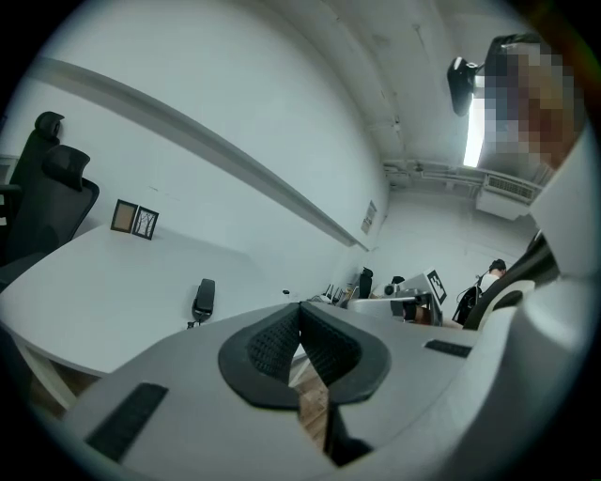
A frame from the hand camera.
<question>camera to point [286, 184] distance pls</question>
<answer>about 1124 millimetres</answer>
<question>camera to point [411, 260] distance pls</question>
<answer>about 2077 millimetres</answer>
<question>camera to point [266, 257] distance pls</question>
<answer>about 1304 millimetres</answer>
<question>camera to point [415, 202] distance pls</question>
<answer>about 2262 millimetres</answer>
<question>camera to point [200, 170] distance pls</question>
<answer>about 784 millimetres</answer>
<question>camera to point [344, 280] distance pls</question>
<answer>about 2433 millimetres</answer>
